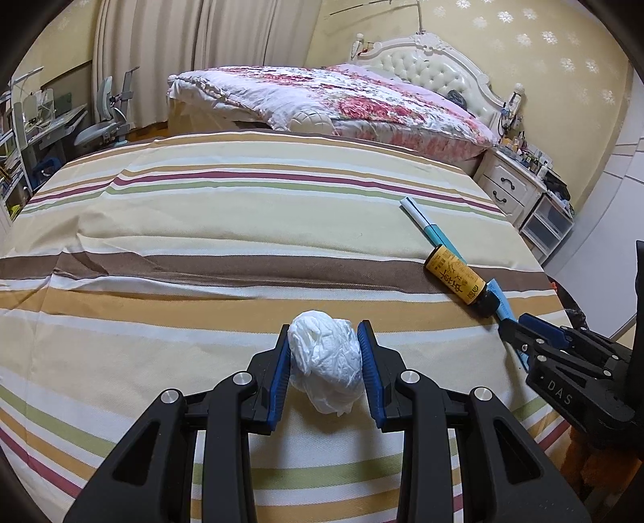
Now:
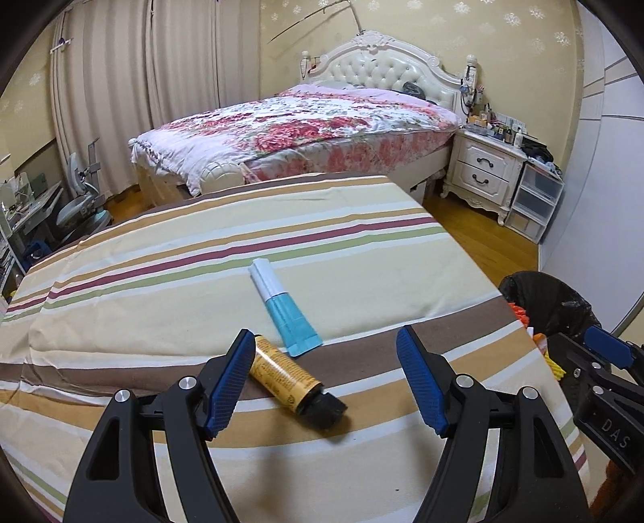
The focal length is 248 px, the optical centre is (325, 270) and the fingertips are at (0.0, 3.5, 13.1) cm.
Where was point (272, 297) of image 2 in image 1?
[430, 225]
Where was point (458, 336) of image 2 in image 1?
[527, 285]
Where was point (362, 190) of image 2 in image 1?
[449, 174]
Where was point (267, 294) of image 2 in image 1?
[425, 222]
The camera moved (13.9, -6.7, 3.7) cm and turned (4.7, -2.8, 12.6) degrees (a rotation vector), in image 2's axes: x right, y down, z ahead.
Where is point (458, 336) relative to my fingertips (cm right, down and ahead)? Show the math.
In image 1: (527, 285)
Lens distortion: too large to triangulate
Estimated depth ≈ 15.8 cm
Right of the camera ≈ 9.8 cm
Down from the camera ≈ 4.9 cm
From the fingertips = (right, down, depth) - fingertips = (9.8, 4.9, 15.8) - (0.0, 3.5, 13.1) = (9.8, 1.4, 2.7) cm
Would closing now pinch that exact spot? no
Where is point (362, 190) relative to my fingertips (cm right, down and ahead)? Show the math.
In image 1: (449, 174)
Lens distortion: too large to triangulate
Estimated depth ≈ 31.4 cm
Right of the camera ≈ 4.9 cm
Down from the camera ≈ -10.7 cm
From the fingertips = (right, down, depth) - fingertips = (4.9, -10.7, 31.4) - (0.0, 3.5, 13.1) = (4.9, -14.2, 18.3) cm
Would closing now pinch that exact spot? no
